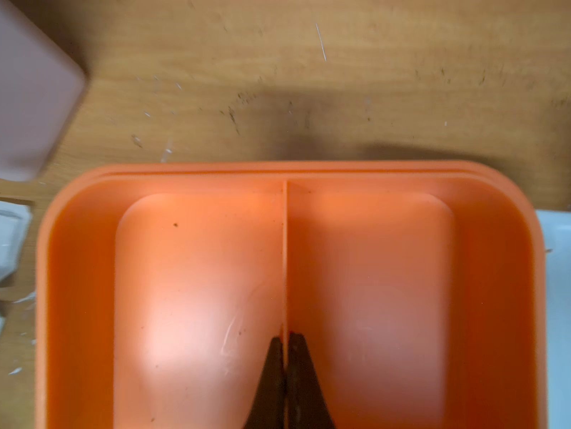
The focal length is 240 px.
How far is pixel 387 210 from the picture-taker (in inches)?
4.22

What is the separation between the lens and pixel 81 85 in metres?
0.28

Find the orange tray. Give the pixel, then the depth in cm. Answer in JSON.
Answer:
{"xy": [75, 260], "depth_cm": 9.5}

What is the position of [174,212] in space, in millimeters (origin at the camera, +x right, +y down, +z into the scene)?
(-51, -1, 108)

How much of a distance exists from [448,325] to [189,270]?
4.57 inches

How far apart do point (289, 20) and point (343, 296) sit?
337mm

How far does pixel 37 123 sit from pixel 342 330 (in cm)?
35.7

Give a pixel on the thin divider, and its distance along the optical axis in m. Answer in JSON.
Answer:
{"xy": [285, 260], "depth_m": 0.097}

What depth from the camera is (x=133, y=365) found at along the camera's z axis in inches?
4.19

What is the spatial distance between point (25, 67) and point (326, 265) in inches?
13.11

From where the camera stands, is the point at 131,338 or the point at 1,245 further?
the point at 1,245

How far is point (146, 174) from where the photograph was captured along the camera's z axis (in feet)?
0.29

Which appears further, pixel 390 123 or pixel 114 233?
pixel 390 123

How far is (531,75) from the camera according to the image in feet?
0.95

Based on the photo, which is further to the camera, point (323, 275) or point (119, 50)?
point (119, 50)

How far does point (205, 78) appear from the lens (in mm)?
298

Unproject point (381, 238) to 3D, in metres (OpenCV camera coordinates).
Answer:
(0.043, 0.010, 0.108)

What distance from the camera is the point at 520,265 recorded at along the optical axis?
8.8cm

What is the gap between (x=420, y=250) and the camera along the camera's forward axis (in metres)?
0.11
